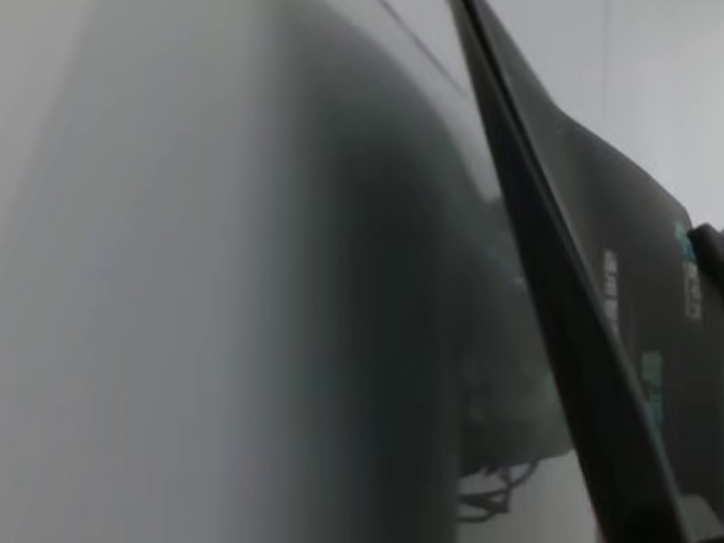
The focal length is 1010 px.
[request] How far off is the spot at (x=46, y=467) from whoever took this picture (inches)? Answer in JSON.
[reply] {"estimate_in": 6.4}
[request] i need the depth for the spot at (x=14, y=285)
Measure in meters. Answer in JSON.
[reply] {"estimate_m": 0.161}
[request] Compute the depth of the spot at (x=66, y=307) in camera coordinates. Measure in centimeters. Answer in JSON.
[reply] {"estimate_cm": 16.8}
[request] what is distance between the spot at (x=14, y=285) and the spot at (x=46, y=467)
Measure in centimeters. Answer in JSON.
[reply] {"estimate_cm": 2.9}
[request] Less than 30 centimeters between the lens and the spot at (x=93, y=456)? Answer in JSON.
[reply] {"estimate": true}
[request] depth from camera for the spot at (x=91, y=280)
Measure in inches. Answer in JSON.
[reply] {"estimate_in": 6.8}
